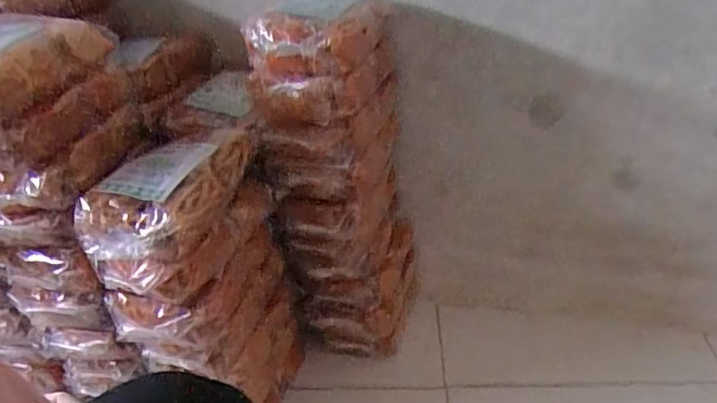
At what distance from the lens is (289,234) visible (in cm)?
71.3

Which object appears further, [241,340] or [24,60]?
[241,340]

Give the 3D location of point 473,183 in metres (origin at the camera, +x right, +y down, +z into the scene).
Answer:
(0.179, -0.028, 0.869)

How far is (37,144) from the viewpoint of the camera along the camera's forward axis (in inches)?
22.21

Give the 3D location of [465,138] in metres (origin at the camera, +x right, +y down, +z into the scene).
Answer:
(0.158, -0.093, 0.824)

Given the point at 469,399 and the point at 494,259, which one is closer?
the point at 469,399

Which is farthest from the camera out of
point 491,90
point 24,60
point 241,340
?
point 491,90

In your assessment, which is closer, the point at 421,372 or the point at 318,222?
the point at 318,222

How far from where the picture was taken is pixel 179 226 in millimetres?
547

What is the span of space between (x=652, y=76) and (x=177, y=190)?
23.43 inches

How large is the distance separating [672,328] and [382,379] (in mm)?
469

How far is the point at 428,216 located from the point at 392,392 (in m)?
0.28

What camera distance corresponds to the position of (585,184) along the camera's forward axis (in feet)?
2.70

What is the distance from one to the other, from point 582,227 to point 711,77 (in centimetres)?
26.7

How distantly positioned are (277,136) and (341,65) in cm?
11.1

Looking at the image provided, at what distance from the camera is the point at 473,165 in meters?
0.85

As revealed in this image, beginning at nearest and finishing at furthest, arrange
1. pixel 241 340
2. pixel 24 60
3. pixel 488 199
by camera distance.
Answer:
pixel 24 60, pixel 241 340, pixel 488 199

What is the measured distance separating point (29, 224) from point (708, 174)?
84.4 cm

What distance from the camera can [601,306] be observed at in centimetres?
88.0

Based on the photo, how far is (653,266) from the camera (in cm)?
84.5

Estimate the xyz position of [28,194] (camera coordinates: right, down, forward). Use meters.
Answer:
(-0.335, -0.008, 0.567)

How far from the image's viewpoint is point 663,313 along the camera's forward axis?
87.2 cm

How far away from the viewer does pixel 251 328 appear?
70.5cm
